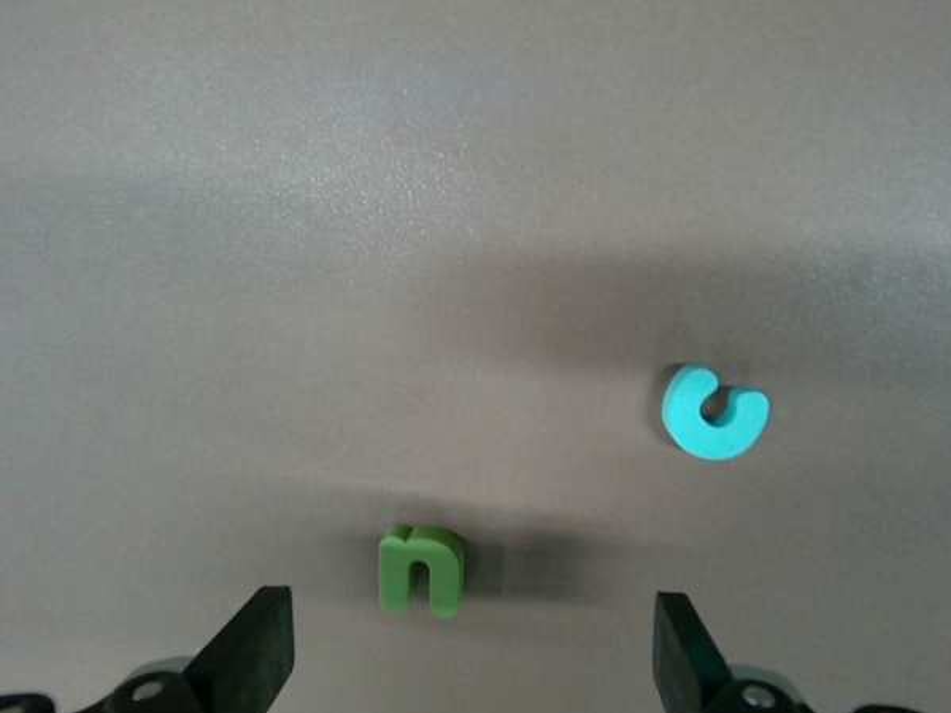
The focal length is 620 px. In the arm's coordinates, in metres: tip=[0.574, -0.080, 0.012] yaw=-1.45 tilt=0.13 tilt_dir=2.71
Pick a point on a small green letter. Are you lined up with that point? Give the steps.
Small green letter: at (407, 547)
Going straight down, the gripper lands at: (482, 586)
Gap right in the picture ~ -0.020 m
Gap up in the picture ~ 0.016 m
Picture right, in the arm's axes = (cos(yaw), sin(yaw)) = (cos(-1.45), sin(-1.45)) = (0.121, -0.993)
Picture up, in the arm's axes = (-sin(yaw), cos(yaw)) = (0.993, 0.121)
Move = gap right * picture right + gap up * picture up = -0.020 * (0.121, -0.993) + 0.016 * (0.993, 0.121) = (0.013, 0.022) m
Target = tip + move = (0.574, -0.080) + (0.013, 0.022) = (0.587, -0.058) m
Distance to move = sqrt(0.013**2 + 0.022**2) = 0.026 m
Lined up (within 0.02 m)? 0.026 >= 0.02, so no
